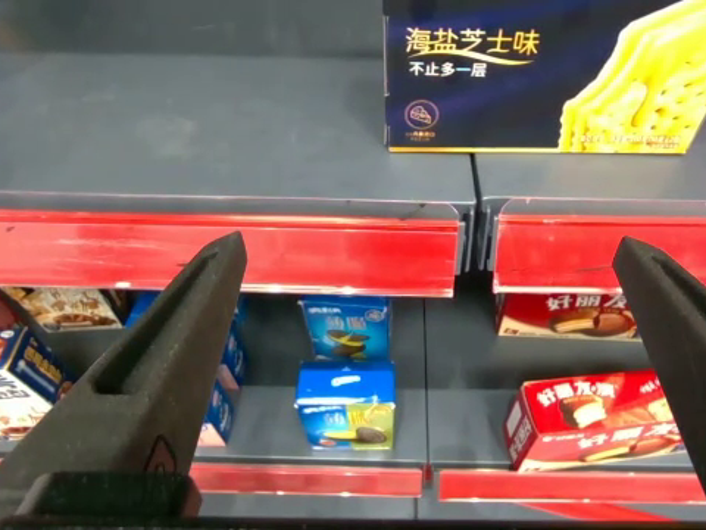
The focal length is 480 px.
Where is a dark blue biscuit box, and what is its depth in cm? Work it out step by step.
Location: (347, 318)
Edges: (308, 328), (389, 328)
Size in the image = 389 − 308 = 81 px
Physical size ≈ 9.3 cm
Distance = focal length × physical size / size in the image = 480 × 9.3 / 81 = 55.1 cm
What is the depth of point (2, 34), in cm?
33.0
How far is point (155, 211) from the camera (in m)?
0.236
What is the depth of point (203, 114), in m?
0.275
